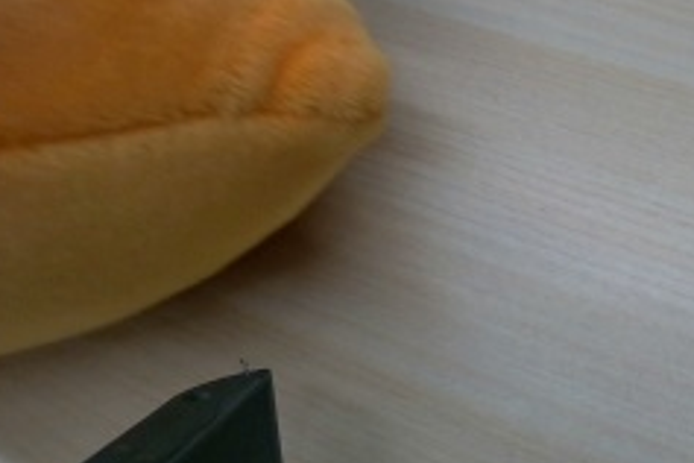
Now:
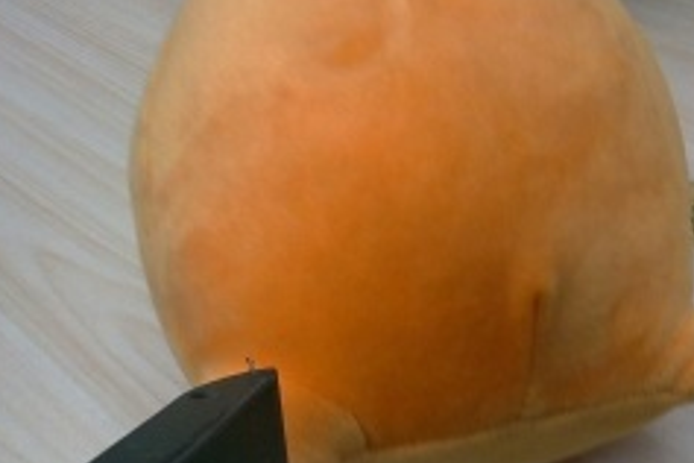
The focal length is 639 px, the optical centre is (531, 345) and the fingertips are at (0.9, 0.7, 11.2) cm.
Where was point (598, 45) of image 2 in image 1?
out of view
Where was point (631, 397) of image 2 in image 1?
[190, 118]
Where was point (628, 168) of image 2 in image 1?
out of view
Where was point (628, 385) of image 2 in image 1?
[168, 87]
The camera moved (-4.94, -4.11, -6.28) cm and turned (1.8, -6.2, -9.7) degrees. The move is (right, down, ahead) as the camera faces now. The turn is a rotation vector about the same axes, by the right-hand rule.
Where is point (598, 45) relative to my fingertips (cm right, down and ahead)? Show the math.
Same point in image 1: out of view, so can't triangulate
Depth by eye ≈ 12.3 cm
Right of the camera = (x − centre x) × depth ÷ focal length = (598 − 531) × 12.3 ÷ 639 = 1.3 cm
Down from the camera = (y − centre y) × depth ÷ focal length = (45 − 345) × 12.3 ÷ 639 = -5.8 cm
From the fingertips = (right, down, depth) − fingertips = (1.3, -5.8, 12.3) − (0.9, 0.7, 11.2) = (0.4, -6.5, 1.1) cm
Between the fingers? no
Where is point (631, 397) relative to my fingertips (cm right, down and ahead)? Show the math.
Same point in image 1: (190, 118)
Lens distortion: small
With the camera's turn undone = (190, 118) rotated by (-1.8, 6.2, 9.7) degrees = (315, 105)
Shift in x = 315 − 631 = -316 px
Pixels from centre = 315 − 531 = -216 px
Depth = (focal length × move right − pixels from centre × move ahead) ÷ shift = (639 × (-4.94) − (-216) × (-6.28)) ÷ (-316) = (-3156.66 − 1356.48) ÷ (-316) = -4513.14 ÷ (-316) = 14.3 cm
Right of the camera = (x − centre x) × depth ÷ focal length = (631 − 531) × 14.3 ÷ 639 = 2.2 cm
Down from the camera = (y − centre y) × depth ÷ focal length = (397 − 345) × 14.3 ÷ 639 = 1.2 cm
From the fingertips = (right, down, depth) − fingertips = (2.2, 1.2, 14.3) − (0.9, 0.7, 11.2) = (1.3, 0.5, 3.1) cm
Between the fingers? no
